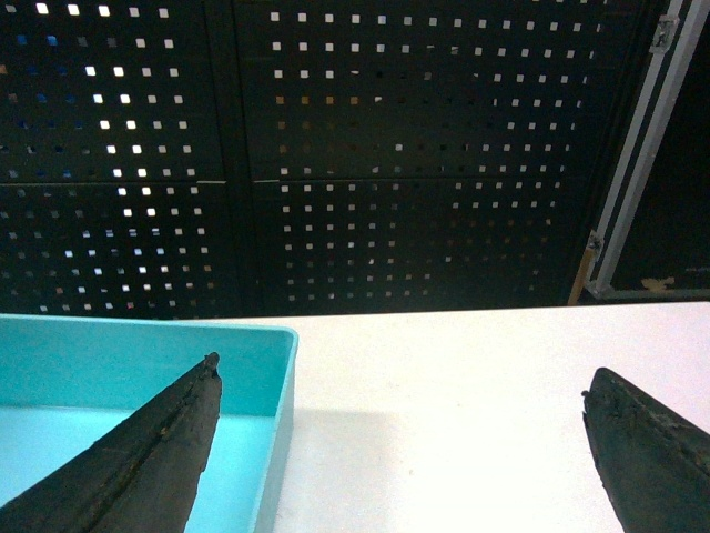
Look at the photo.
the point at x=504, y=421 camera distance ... 41.3 cm
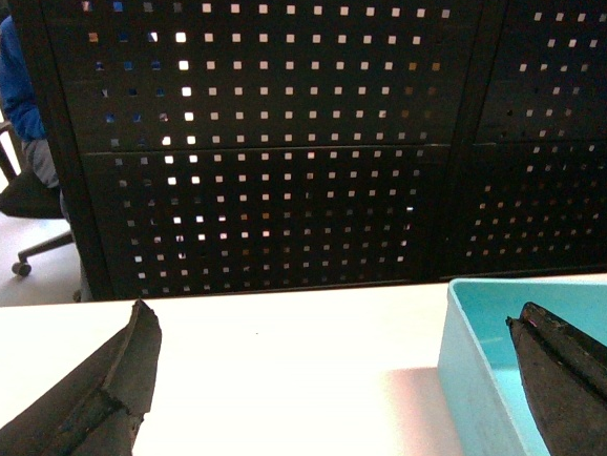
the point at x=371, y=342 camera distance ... 46.0 cm
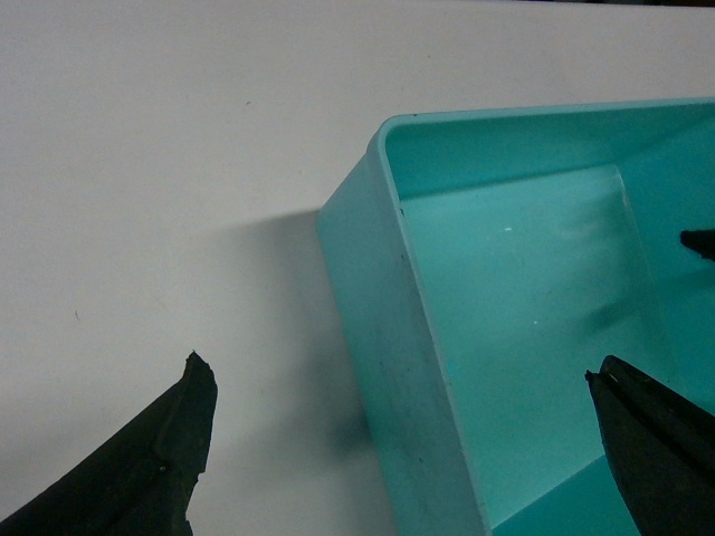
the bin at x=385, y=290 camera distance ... 19.3 cm
